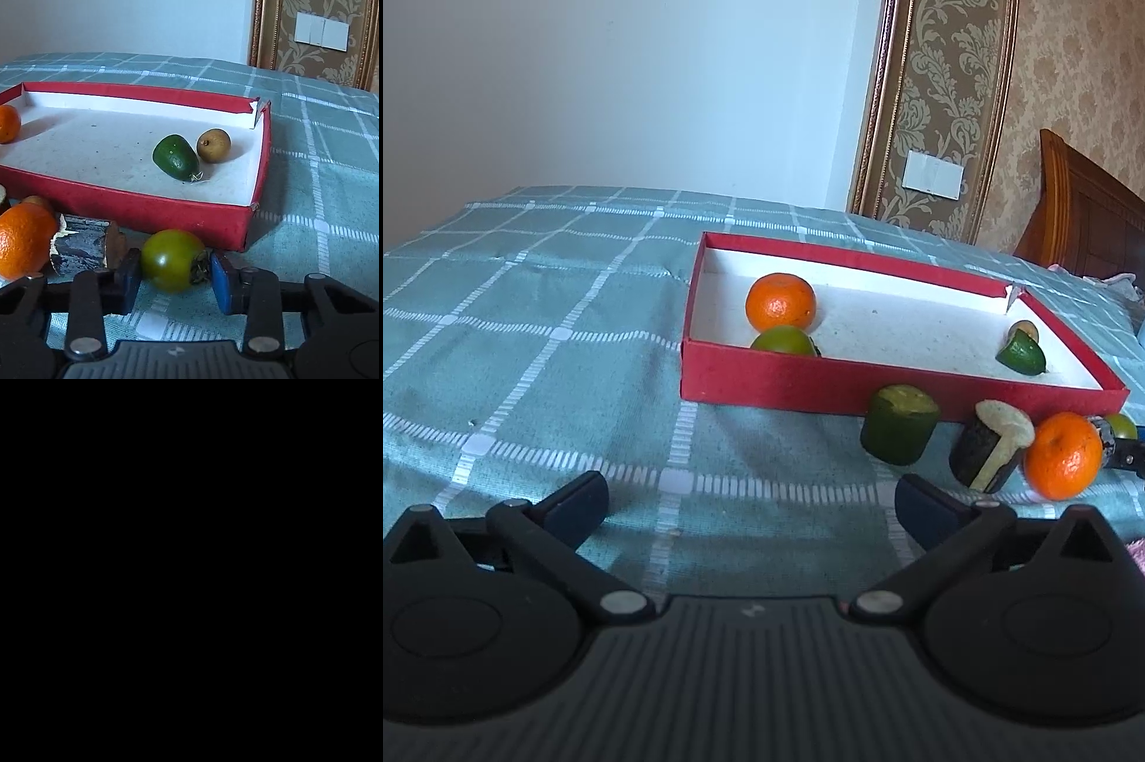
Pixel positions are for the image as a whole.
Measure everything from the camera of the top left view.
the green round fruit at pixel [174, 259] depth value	14 cm.
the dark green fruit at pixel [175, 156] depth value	23 cm.
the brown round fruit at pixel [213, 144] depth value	25 cm.
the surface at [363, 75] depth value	81 cm.
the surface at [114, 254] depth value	15 cm.
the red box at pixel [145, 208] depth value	17 cm.
